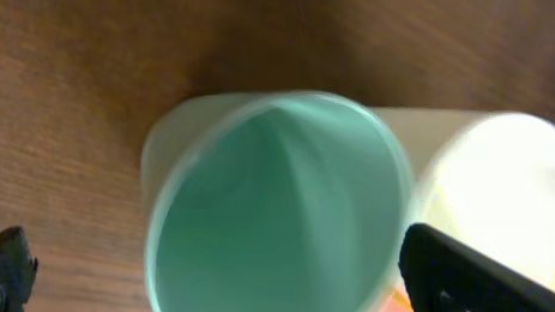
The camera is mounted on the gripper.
- the green cup along-axis distance ahead of gripper: 30 mm.
- the green cup left/right from fingers: Right by 27 mm.
